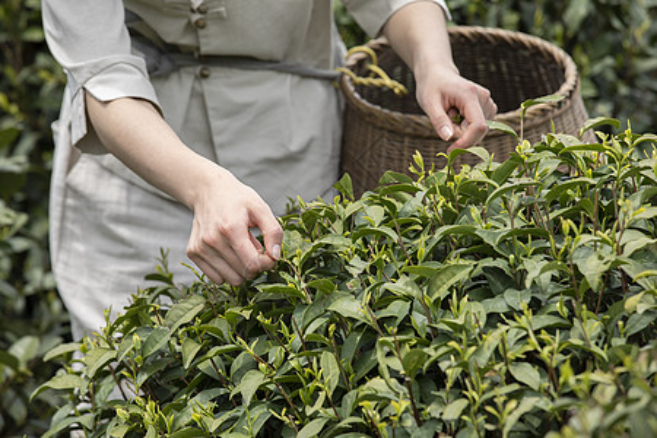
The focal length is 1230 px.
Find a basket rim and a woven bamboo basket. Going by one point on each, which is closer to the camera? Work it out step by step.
Basket rim: pixel (504, 117), depth ≈ 146.2 cm
Woven bamboo basket: pixel (478, 62), depth ≈ 179.7 cm
Depths: 146.2 < 179.7
Answer: basket rim
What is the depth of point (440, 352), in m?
1.015
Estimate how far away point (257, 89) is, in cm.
160.9
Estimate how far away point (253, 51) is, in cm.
158.5
